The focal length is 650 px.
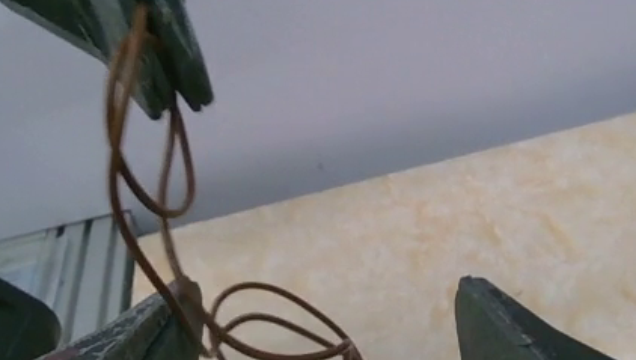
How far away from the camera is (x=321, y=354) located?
47.9 cm

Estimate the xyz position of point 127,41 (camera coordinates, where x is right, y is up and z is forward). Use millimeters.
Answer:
(-35, 26, 124)

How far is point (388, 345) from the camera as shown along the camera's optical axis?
0.487m

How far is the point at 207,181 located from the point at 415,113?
0.773 feet

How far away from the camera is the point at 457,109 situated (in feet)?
2.334

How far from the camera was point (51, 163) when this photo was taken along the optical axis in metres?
0.670

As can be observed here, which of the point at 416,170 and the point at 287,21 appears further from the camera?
the point at 416,170

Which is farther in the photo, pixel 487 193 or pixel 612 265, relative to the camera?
pixel 487 193

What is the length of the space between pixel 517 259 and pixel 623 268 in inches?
3.25

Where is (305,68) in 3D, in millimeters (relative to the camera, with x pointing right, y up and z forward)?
(-12, 112, 661)

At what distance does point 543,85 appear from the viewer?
2.345 ft

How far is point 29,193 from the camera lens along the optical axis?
2.240 feet

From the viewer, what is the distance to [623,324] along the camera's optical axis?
0.460 m

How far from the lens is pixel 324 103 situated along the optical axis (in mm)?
684

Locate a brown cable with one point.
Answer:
[115, 130]

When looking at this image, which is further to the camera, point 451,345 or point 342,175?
point 342,175

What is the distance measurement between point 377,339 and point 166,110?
395mm

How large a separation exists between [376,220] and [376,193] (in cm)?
4.6
